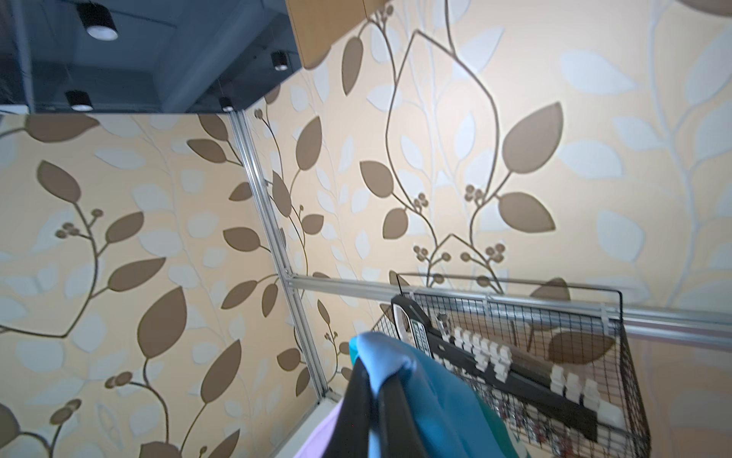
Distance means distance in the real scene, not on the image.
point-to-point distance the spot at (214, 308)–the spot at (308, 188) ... 429 mm
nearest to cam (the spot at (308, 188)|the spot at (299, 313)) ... the spot at (308, 188)
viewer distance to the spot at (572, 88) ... 341 mm
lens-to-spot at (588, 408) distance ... 270 mm
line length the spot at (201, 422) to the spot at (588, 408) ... 886 mm
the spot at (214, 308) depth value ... 749 mm
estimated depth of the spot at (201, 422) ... 705 mm
